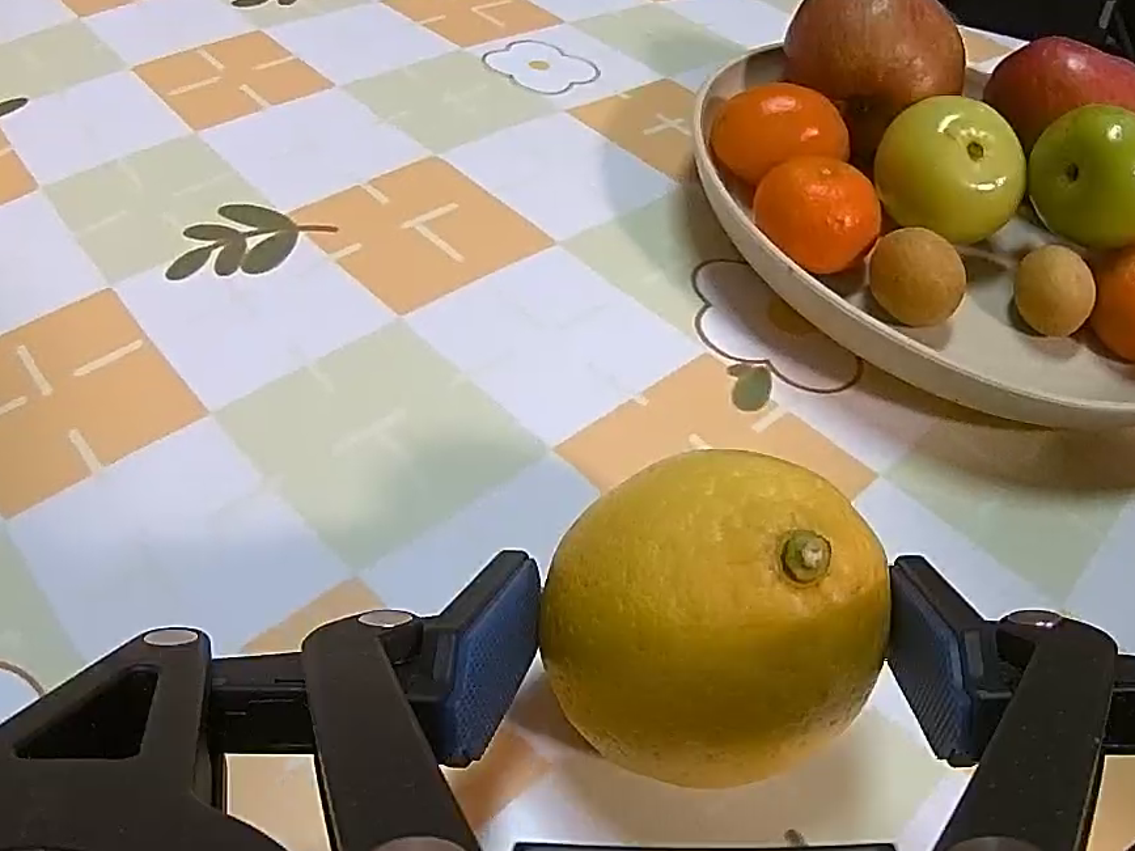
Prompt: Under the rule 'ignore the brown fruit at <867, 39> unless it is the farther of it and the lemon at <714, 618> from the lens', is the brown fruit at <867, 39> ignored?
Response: no

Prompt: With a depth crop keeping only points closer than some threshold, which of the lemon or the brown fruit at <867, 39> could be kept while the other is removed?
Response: the lemon

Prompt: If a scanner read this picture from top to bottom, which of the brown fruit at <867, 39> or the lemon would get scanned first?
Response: the brown fruit

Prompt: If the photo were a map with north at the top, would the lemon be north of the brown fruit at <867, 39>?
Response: no

